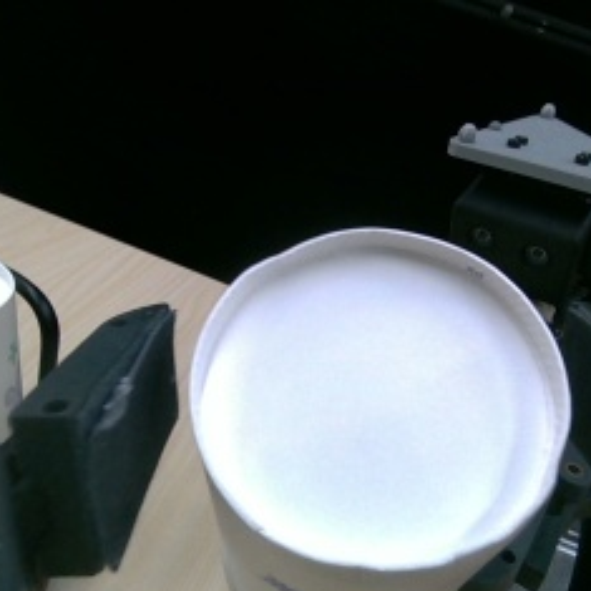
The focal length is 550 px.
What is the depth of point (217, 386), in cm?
7.6
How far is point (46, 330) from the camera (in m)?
0.207
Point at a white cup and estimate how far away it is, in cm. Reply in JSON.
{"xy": [378, 396], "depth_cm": 7.4}
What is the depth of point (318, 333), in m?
0.079
